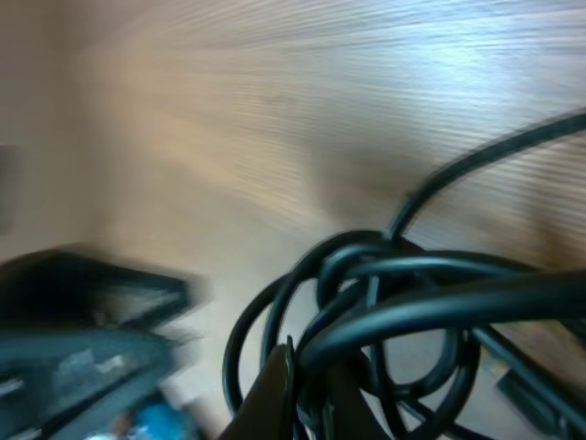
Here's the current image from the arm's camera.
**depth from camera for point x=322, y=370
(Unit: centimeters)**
Around 7.8 cm

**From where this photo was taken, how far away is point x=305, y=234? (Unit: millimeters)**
Around 235 mm

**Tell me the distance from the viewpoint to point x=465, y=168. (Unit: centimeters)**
Around 13.9 cm

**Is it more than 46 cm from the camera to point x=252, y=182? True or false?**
False

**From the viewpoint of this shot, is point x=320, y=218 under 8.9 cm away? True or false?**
False

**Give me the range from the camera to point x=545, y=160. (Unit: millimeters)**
Around 118 mm

